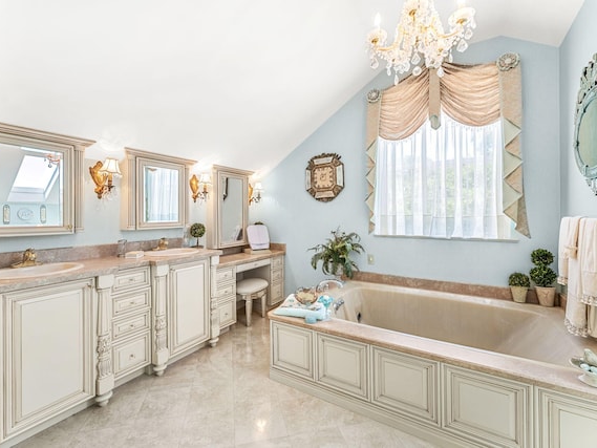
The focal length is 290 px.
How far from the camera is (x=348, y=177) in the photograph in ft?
11.8

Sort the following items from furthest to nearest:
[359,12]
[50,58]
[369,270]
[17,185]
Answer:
[369,270] → [359,12] → [17,185] → [50,58]

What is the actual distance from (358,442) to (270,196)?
308 cm

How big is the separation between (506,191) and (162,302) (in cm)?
317

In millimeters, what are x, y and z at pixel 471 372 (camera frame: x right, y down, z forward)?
(953, 824, 1654)

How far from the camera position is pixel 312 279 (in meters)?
3.87

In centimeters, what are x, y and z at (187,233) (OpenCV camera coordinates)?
(-126, 11, 324)

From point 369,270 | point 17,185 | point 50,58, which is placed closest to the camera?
point 50,58

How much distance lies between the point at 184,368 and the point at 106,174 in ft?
6.00

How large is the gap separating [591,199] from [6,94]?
371cm

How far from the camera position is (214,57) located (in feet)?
7.16

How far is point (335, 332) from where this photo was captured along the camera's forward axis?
2.10 metres

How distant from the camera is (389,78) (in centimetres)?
331

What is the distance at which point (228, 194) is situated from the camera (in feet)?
12.3

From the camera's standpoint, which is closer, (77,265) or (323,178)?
(77,265)

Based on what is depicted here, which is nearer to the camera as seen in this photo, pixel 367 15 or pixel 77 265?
pixel 77 265

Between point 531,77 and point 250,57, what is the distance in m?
2.45

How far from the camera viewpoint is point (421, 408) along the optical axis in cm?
180

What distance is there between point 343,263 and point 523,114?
2.16 meters

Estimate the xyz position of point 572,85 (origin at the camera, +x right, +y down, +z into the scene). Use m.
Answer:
(2.03, -1.03, 2.26)

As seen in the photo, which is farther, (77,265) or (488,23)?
(488,23)

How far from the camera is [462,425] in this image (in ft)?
5.52

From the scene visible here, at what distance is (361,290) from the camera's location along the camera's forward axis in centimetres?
317
